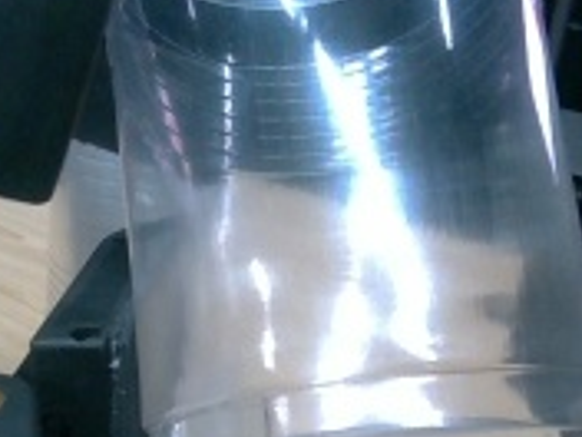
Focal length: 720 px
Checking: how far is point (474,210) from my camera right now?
7 centimetres from the camera.
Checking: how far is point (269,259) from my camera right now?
7 centimetres from the camera.
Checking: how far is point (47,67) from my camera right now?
7 centimetres from the camera.
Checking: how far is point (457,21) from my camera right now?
7 centimetres from the camera.
